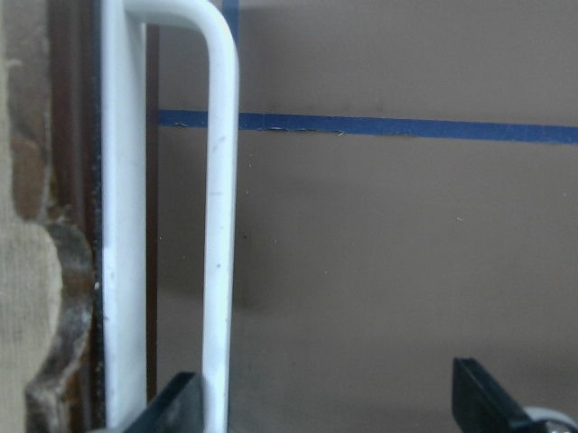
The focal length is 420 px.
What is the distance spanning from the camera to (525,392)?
265 millimetres

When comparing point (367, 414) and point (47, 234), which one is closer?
point (47, 234)

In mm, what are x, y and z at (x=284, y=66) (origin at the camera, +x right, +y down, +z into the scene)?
(-6, -90, 254)

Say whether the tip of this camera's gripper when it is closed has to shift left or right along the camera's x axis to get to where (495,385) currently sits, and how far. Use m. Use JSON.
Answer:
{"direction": "right", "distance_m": 0.049}

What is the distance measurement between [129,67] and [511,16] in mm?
209

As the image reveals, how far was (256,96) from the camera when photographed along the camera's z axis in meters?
0.258

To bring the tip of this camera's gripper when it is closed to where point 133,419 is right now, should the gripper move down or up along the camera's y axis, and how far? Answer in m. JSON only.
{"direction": "down", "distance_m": 0.023}

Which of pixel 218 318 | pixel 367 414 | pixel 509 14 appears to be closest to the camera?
pixel 218 318

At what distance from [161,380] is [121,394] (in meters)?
0.146

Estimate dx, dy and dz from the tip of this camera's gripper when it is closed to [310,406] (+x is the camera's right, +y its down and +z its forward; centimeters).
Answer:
(0.0, 7.1, 12.4)

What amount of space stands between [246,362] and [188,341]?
1.66 inches

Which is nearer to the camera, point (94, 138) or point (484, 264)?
point (94, 138)

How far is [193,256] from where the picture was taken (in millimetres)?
278

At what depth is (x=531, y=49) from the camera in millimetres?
237

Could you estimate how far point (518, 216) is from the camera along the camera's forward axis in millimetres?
251

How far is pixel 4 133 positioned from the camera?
13.8 cm

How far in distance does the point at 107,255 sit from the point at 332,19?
0.609ft

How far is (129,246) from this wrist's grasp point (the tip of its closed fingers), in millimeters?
88

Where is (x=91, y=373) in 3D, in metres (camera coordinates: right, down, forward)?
(-0.074, 0.058, 0.151)

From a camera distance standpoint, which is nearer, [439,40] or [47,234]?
[47,234]

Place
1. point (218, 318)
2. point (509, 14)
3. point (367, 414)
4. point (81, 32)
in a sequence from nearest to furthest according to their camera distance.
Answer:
point (81, 32) → point (218, 318) → point (509, 14) → point (367, 414)

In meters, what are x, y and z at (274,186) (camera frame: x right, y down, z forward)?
(-0.013, -0.017, 0.265)

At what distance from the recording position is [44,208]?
0.467 feet

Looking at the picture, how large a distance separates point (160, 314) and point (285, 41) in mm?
197

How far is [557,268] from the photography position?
25.2 cm

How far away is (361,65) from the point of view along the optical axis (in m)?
0.249
